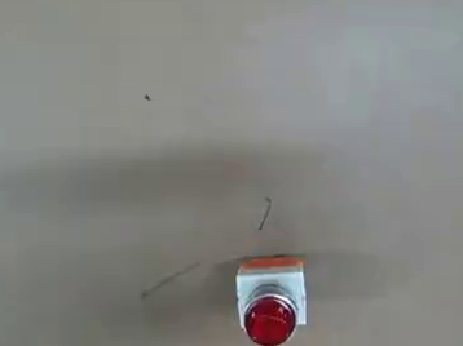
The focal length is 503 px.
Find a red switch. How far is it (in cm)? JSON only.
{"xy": [269, 304], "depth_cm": 24.4}
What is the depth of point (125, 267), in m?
0.317
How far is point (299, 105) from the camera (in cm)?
29.5
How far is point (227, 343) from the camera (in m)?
0.329
